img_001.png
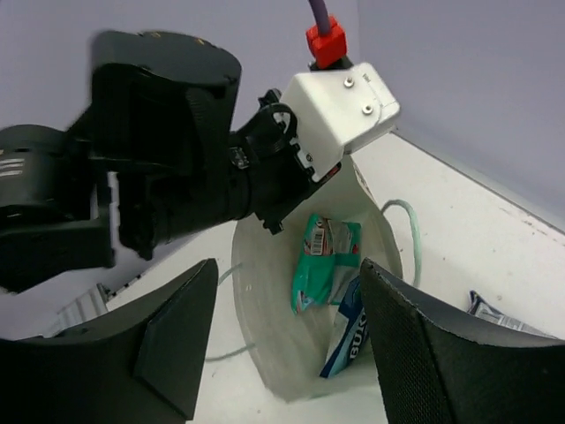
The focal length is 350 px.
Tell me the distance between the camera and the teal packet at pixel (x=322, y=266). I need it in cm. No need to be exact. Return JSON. {"answer_cm": 46}
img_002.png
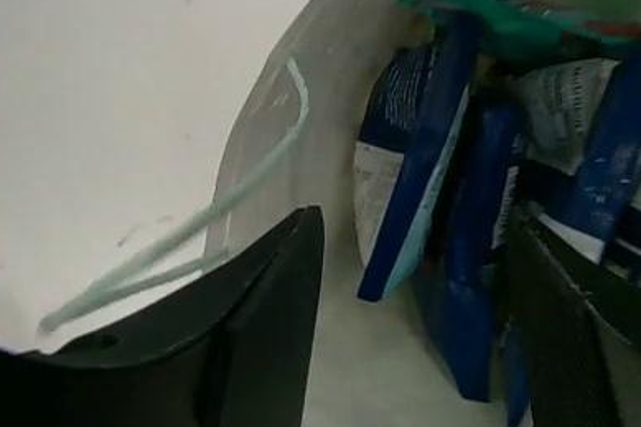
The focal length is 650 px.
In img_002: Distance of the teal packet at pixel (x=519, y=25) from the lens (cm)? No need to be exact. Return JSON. {"answer_cm": 29}
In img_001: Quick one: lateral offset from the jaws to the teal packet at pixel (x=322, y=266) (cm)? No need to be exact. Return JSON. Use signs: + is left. {"left_cm": -4}
